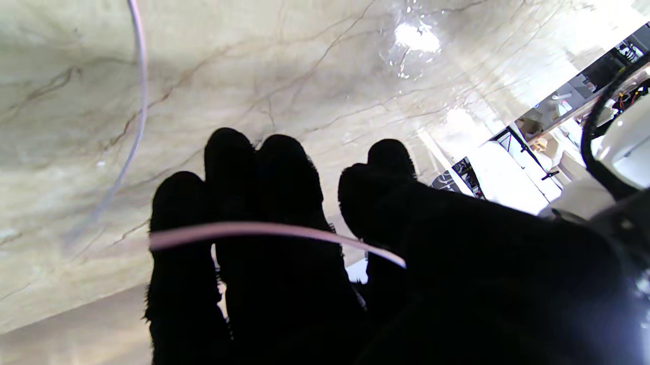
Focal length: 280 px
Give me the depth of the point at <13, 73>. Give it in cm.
12.2 centimetres
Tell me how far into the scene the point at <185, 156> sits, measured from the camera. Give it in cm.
22.9 centimetres
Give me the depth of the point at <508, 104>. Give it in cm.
59.1 centimetres
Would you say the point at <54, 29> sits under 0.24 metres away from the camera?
yes
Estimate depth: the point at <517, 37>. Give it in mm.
338 millimetres
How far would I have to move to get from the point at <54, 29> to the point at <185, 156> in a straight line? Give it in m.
0.121 metres
